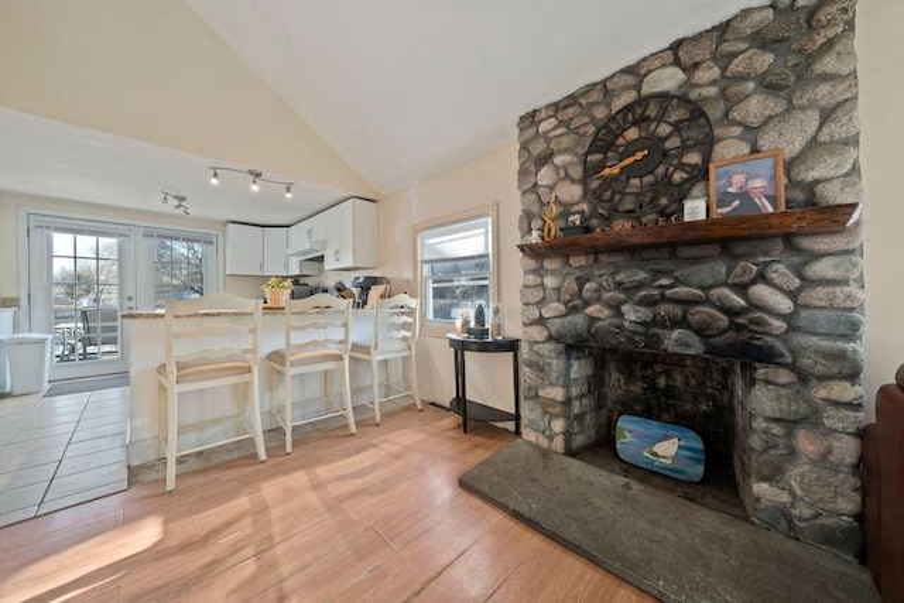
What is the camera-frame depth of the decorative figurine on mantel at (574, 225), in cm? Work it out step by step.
Edge pixels: (561, 229), (590, 229)
Actual size across the line of sight ≈ 17.5 cm
Size in pixels = 590 − 561 = 29 px
Focal length ≈ 320 px
Distance from the camera = focal length × actual size ÷ size in pixels = 320 × 17.5 ÷ 29 = 193.1 cm
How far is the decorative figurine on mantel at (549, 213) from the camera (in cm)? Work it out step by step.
Edge pixels: (552, 192), (552, 239)
Actual size across the line of sight ≈ 31.2 cm
Size in pixels = 239 − 192 = 47 px
Distance from the camera = focal length × actual size ÷ size in pixels = 320 × 31.2 ÷ 47 = 212.4 cm
